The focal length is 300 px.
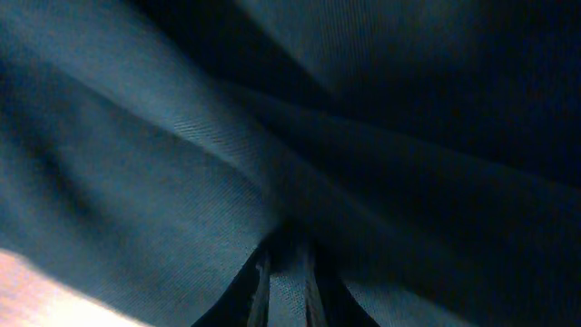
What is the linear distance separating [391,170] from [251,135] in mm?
39

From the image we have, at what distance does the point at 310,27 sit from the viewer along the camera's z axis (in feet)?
0.24

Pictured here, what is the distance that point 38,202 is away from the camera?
0.10m

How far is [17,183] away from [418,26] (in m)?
0.13

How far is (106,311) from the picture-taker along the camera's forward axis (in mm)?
117

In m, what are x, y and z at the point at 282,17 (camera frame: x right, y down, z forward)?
(-0.001, -0.037, 0.075)

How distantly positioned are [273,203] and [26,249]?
96 millimetres

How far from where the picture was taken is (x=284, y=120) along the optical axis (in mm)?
80

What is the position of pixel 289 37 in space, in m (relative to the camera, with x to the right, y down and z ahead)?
(0.000, -0.032, 0.075)

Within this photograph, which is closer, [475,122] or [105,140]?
[475,122]

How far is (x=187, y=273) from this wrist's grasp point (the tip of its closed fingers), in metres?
0.04

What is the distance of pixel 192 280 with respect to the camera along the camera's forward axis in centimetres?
10.2

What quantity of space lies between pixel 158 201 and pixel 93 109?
0.117 ft

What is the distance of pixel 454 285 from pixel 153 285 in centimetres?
9.8

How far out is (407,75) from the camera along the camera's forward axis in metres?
0.07

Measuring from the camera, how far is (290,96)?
0.261 feet

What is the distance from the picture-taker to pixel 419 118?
75 millimetres

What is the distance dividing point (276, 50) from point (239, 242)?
0.06 m

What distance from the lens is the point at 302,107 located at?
79mm

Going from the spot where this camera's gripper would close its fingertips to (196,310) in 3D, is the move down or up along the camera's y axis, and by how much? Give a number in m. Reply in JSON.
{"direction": "down", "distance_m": 0.018}

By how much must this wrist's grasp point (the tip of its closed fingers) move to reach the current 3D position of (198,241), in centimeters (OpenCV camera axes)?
(-2.9, -0.9, 0.2)

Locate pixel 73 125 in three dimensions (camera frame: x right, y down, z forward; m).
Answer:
(-0.070, -0.012, 0.096)

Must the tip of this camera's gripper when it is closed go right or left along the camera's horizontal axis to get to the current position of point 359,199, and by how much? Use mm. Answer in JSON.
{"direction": "right", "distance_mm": 20}
